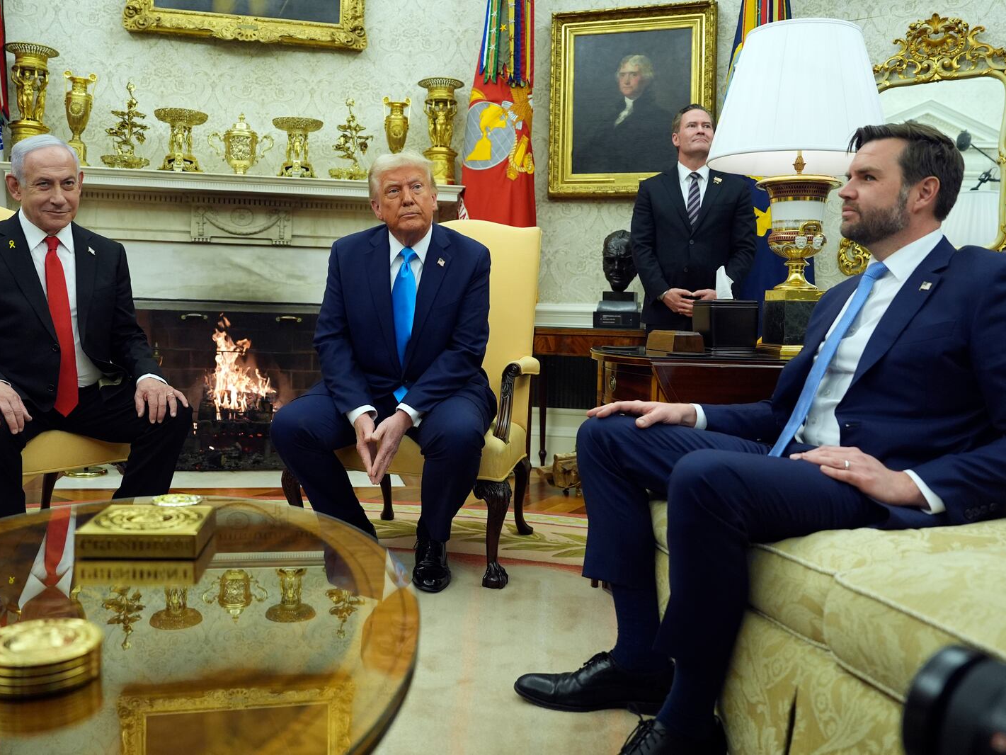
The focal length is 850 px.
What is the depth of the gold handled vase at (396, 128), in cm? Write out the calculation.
Edge pixels: (396, 101), (393, 153)
Real size ≈ 28.8 cm
Size in pixels = √((396 − 393)² + (153 − 101)²) = 52 px
Depth = focal length × real size ÷ size in pixels = 850 × 28.8 ÷ 52 = 470.8 cm
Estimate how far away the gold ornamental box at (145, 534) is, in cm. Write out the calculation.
Edge pixels: (75, 531), (214, 531)
Real size ≈ 25.8 cm
Size in pixels = 214 − 75 = 139 px
Depth = focal length × real size ÷ size in pixels = 850 × 25.8 ÷ 139 = 157.8 cm
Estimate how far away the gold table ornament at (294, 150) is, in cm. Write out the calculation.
Edge pixels: (297, 116), (297, 177)
Real size ≈ 33.5 cm
Size in pixels = 177 − 116 = 61 px
Depth = focal length × real size ÷ size in pixels = 850 × 33.5 ÷ 61 = 466.8 cm
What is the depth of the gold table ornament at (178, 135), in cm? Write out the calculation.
Edge pixels: (181, 108), (181, 171)
Real size ≈ 34.0 cm
Size in pixels = 171 − 108 = 63 px
Depth = focal length × real size ÷ size in pixels = 850 × 34.0 ÷ 63 = 458.7 cm
